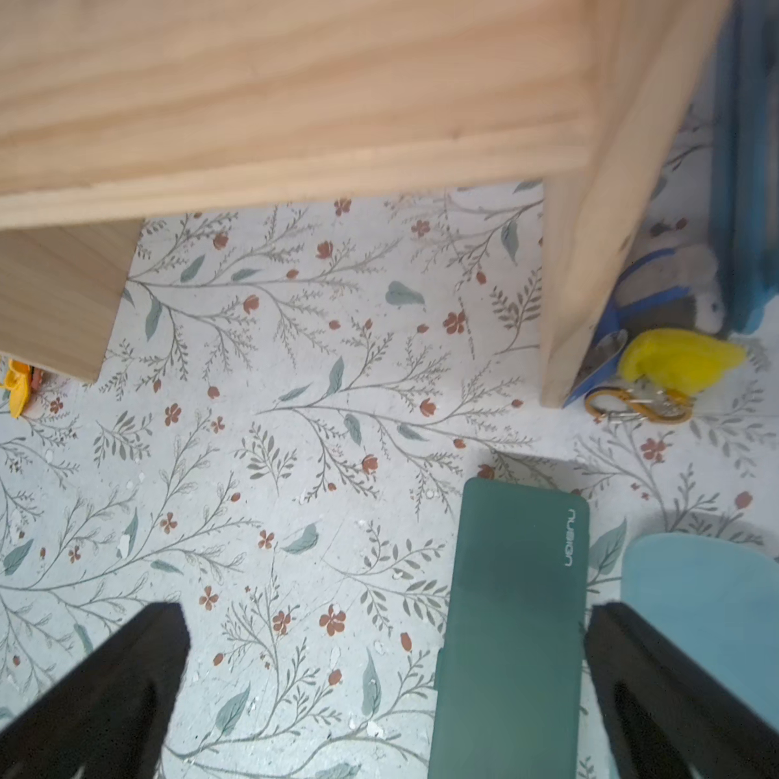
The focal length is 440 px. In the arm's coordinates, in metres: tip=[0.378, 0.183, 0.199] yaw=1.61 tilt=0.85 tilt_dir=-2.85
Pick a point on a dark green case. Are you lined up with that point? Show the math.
Dark green case: pixel (511, 620)
Going straight down, the gripper lands at: (465, 585)
Offset right in the image ≈ 0.022 m
Offset up in the image ≈ -0.015 m
Image right, in the arm's axes = (cos(yaw), sin(yaw)) = (cos(1.61), sin(1.61)) = (-0.039, 0.999)
Image up, in the arm's axes = (-sin(yaw), cos(yaw)) = (-0.999, -0.039)
Move = offset right * image right + offset up * image up = 0.022 * (-0.039, 0.999) + (-0.015) * (-0.999, -0.039) = (0.014, 0.023) m
Target = tip + move = (0.378, 0.183) + (0.014, 0.023) = (0.392, 0.206) m
Distance to move = sqrt(0.014^2 + 0.023^2) = 0.027 m
Lined up (within 0.02 m)? 0.027 >= 0.02, so no
